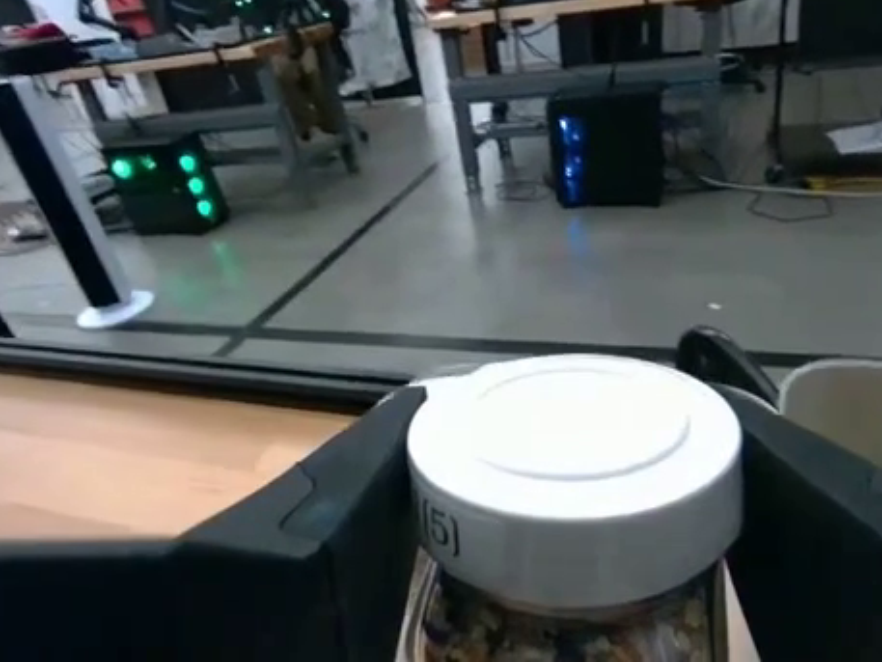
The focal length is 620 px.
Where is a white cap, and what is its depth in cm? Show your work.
Position in the image: (576, 448)
Endpoints: (413, 481), (740, 481)
Apparent span = 740 − 413 = 327 px
Physical span ≈ 4.1 cm
Distance = focal length × physical span ÷ apparent span = 620 × 4.1 ÷ 327 = 7.8 cm
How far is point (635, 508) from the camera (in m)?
0.07
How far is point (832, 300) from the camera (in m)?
2.16
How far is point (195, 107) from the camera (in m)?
3.77
